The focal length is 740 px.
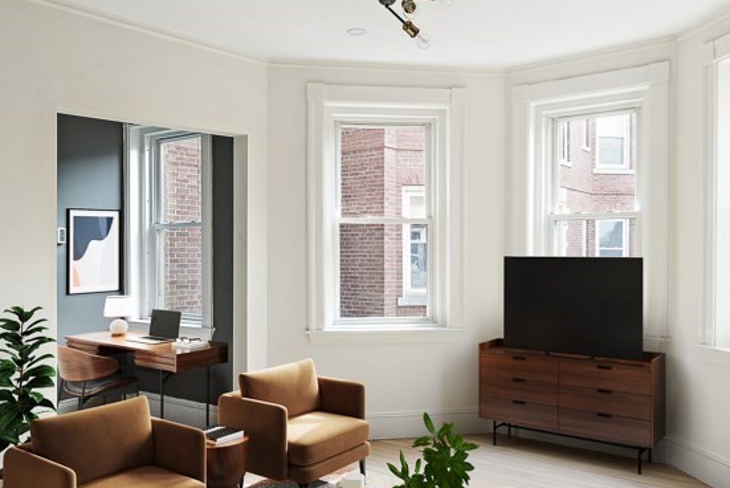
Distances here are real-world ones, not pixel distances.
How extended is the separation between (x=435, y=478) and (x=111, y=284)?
4.84 m

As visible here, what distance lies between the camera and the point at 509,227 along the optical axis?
18.0ft

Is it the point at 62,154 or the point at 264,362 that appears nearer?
the point at 264,362

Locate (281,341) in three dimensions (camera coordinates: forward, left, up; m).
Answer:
(5.20, 0.60, -0.70)

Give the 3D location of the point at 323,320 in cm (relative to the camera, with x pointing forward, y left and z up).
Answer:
(530, 30, -56)

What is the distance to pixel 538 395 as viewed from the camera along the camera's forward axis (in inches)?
195

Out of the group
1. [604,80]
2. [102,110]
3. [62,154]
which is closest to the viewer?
[102,110]

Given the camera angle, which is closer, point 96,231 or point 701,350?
point 701,350

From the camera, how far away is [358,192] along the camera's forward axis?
5597 millimetres

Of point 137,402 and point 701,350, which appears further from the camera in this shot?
point 701,350

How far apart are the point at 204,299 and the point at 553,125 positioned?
3.01 meters

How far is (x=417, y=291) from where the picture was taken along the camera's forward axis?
560 centimetres

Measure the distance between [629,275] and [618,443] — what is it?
1.07 meters

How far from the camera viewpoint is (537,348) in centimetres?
504

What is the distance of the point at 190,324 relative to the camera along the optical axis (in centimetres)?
626

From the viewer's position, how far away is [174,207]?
21.5ft

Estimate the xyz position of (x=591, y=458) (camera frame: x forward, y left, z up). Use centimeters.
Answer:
(486, -151, -144)

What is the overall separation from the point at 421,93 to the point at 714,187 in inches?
82.6

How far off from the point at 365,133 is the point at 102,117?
81.0 inches

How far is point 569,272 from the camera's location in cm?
492

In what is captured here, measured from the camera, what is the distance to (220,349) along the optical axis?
5.40 metres

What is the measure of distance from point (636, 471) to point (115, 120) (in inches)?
150

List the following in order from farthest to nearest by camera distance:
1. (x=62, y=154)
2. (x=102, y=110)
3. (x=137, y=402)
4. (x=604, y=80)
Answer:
(x=62, y=154)
(x=604, y=80)
(x=102, y=110)
(x=137, y=402)
